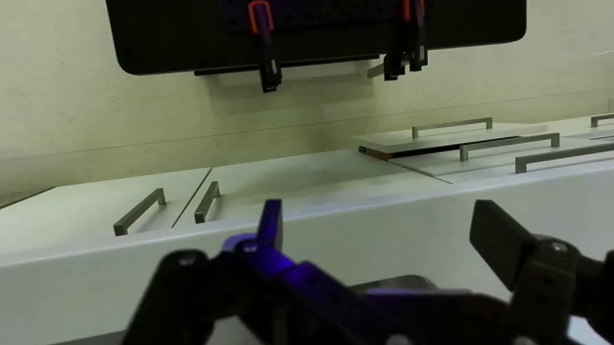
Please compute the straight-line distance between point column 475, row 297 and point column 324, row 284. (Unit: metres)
0.042
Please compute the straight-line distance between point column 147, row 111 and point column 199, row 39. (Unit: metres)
0.862
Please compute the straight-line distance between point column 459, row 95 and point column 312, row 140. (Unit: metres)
0.630
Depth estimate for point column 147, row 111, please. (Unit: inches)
48.2
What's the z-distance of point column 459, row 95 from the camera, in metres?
1.427
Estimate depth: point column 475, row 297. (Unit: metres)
0.096
